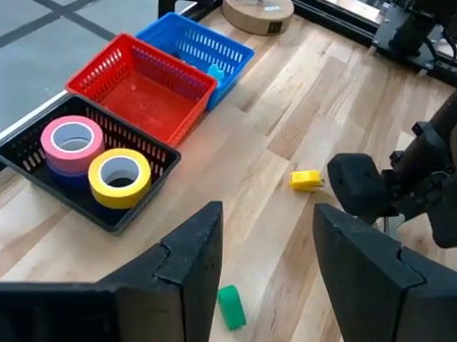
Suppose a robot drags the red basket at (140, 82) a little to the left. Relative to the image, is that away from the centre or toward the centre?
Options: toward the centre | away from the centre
away from the centre
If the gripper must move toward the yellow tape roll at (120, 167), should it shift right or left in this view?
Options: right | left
left
